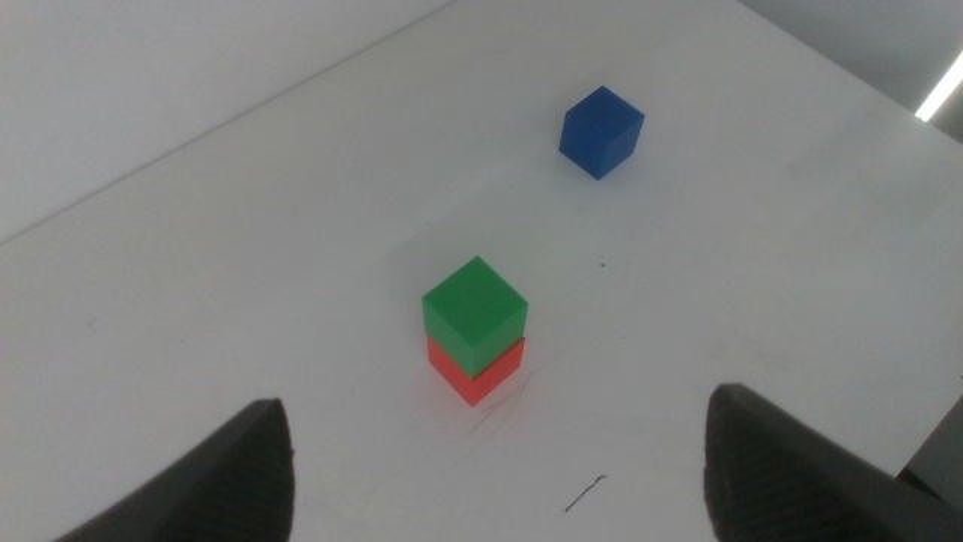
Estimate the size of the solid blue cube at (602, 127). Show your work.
True span ≈ 6.8 cm
Endpoints: (576, 162), (623, 101)
Span in the image = √((623 - 576)² + (162 - 101)²) = 77 px
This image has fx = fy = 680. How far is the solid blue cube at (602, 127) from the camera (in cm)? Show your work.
Distance from the camera = focal length · true span / span in the image = 680 · 6.8 / 77 = 60.1 cm
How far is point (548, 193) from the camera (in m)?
0.631
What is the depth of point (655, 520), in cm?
47.5
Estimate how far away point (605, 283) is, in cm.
57.8
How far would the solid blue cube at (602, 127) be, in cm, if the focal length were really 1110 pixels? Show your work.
Distance from the camera = focal length · true span / span in the image = 1110 · 6.8 / 77 = 98.0 cm
